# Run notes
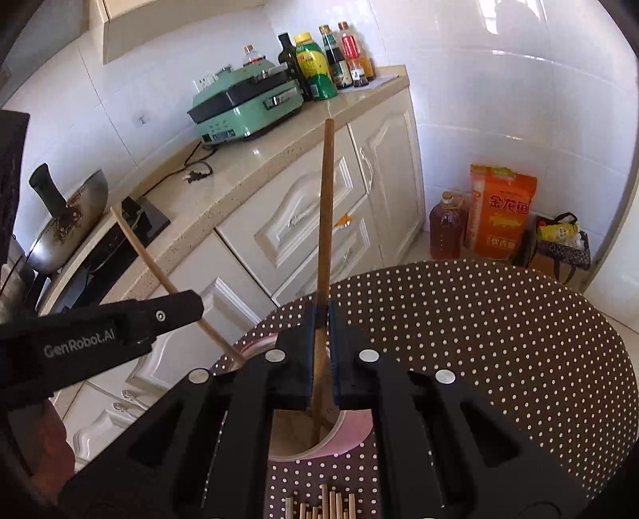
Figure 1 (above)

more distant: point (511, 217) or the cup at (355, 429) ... point (511, 217)
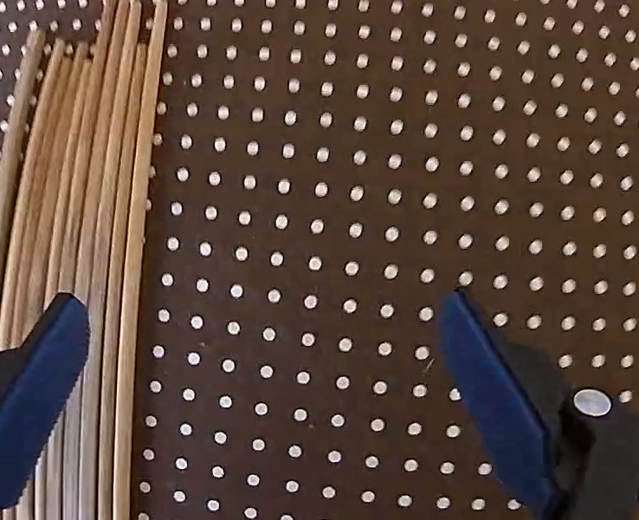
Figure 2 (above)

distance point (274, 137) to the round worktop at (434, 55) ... 0.059 m
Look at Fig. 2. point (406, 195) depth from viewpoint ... 0.158 m
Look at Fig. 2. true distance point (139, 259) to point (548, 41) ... 0.153 m
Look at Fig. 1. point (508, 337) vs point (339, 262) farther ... point (339, 262)
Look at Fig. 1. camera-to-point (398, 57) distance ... 0.632 m
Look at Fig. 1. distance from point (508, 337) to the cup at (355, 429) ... 0.165 m
